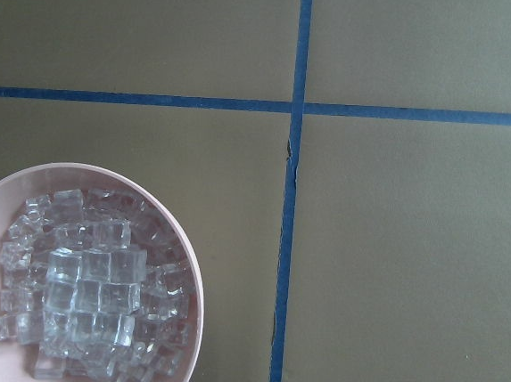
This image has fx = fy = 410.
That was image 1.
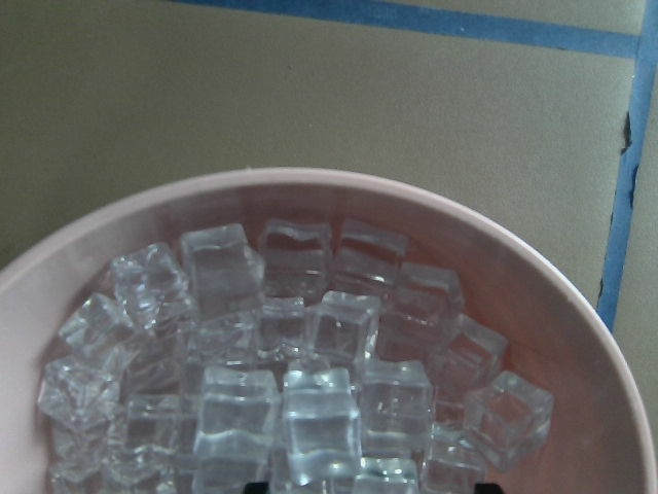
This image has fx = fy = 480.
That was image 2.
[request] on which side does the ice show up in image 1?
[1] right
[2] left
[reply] 2
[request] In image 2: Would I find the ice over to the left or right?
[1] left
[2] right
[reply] 2
